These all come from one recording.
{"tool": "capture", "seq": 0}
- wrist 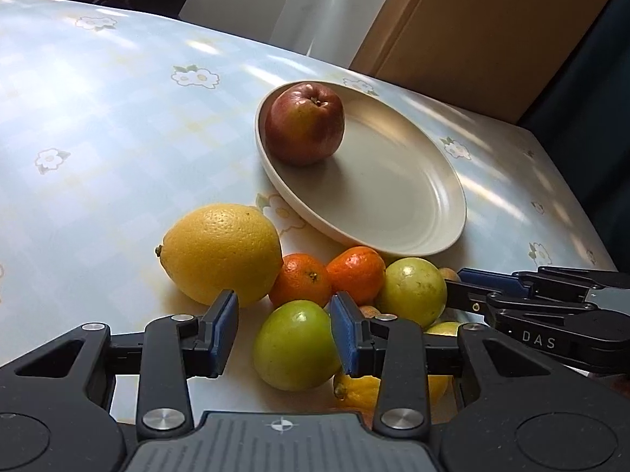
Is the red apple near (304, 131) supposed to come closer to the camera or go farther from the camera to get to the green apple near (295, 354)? closer
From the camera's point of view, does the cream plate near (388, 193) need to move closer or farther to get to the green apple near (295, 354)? closer
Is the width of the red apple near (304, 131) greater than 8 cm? no
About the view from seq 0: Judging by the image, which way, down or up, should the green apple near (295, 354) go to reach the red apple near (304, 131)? up
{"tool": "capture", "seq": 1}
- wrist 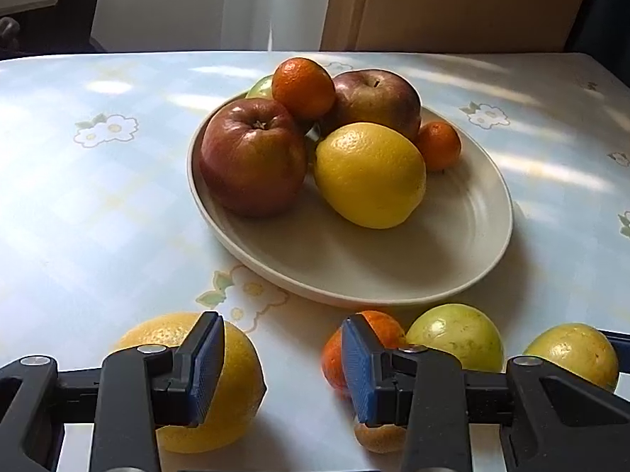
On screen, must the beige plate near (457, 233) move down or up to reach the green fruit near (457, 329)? down
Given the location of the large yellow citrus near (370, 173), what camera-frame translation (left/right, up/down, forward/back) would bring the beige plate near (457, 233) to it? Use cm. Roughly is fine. left by 6 cm; up by 3 cm; back by 4 cm
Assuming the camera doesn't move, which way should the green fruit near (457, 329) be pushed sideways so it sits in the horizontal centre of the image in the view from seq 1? left
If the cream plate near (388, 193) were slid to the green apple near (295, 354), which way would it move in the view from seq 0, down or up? down
